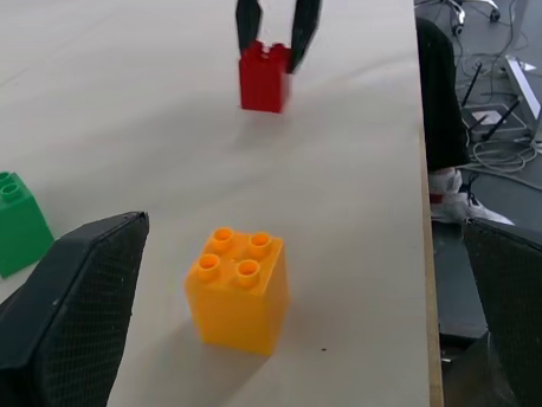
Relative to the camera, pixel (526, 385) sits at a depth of 7.7 cm.
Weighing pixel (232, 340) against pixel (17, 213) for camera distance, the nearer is pixel (232, 340).
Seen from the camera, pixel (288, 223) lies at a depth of 26.5 cm.
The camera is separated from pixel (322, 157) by 31.5 cm.
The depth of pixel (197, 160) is 33.1 cm.
